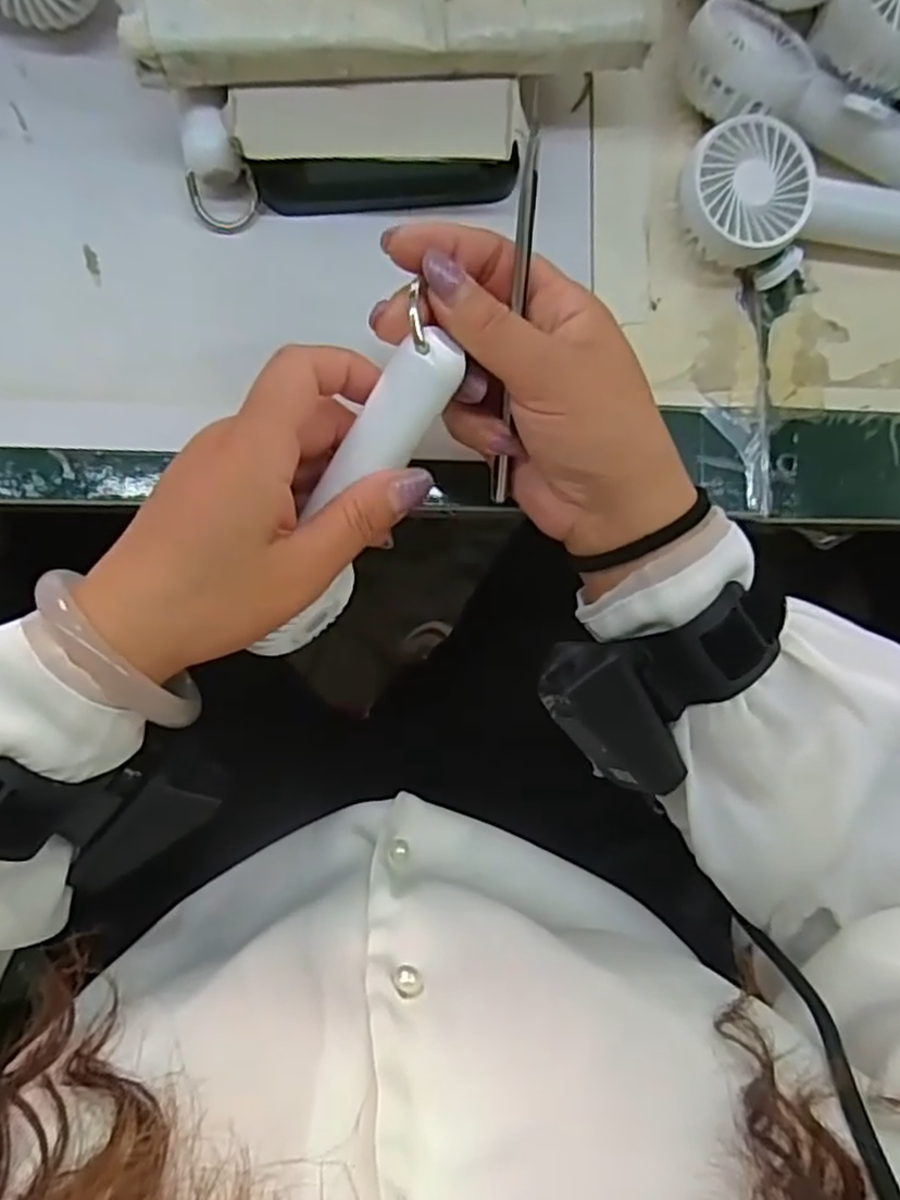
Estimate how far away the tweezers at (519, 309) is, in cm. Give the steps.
Edges: (538, 82), (498, 504)
Physical size across the line of sight ≈ 15.5 cm
Apparent size = √((538 − 498)² + (504 − 82)²) = 424 px
Focal length ≈ 740 px
Depth = focal length × physical size / apparent size = 740 × 15.5 / 424 = 27.1 cm
